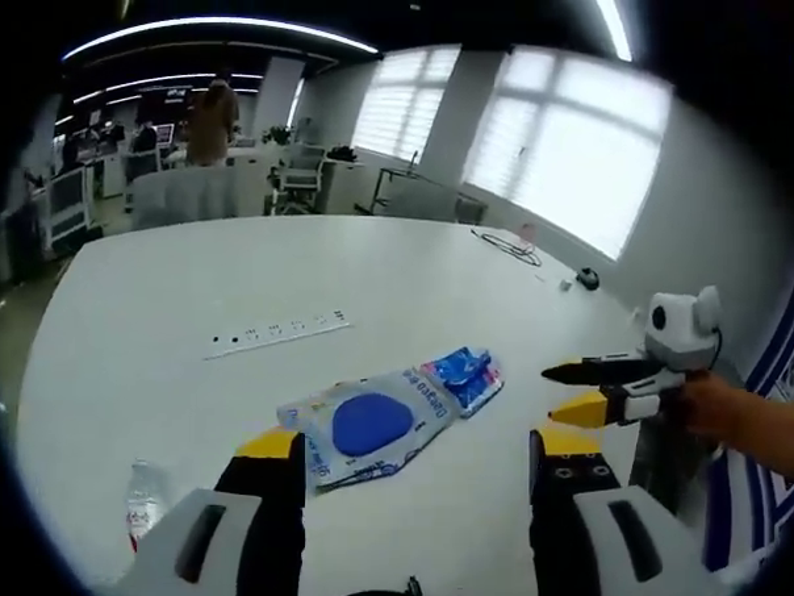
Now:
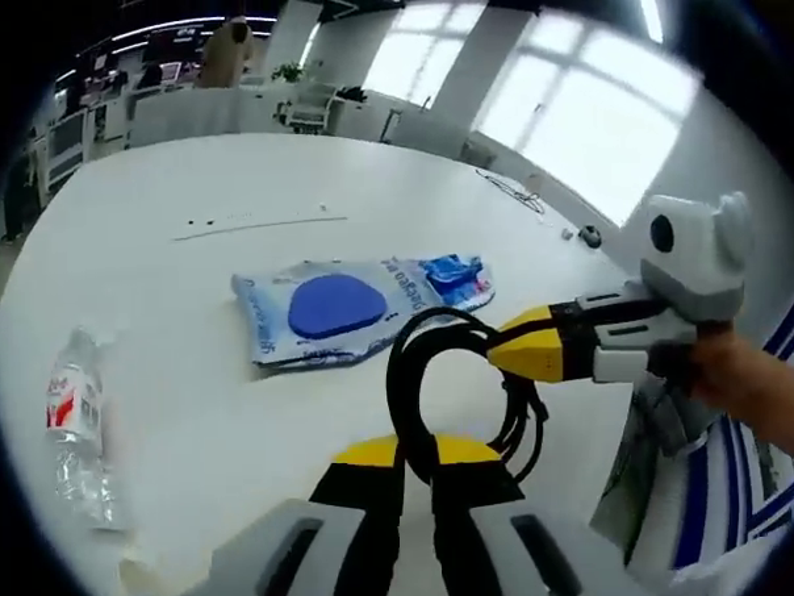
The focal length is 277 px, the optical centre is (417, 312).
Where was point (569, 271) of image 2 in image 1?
[573, 325]
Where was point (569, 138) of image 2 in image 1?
[556, 178]
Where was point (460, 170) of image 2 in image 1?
[456, 234]
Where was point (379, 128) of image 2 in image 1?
[371, 187]
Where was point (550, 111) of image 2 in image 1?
[533, 153]
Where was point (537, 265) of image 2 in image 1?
[539, 332]
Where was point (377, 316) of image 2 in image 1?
[407, 427]
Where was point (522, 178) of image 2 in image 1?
[516, 228]
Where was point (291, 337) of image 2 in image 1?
[340, 459]
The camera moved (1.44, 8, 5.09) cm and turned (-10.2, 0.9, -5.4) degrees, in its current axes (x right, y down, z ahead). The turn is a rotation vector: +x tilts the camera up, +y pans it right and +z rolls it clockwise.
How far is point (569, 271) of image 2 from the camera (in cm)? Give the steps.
Same point in image 1: (573, 325)
Lens distortion: too large to triangulate
Depth ≈ 74.4 cm
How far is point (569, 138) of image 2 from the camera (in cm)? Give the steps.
Same point in image 1: (556, 178)
Lens distortion: too large to triangulate
Depth ≈ 170.3 cm
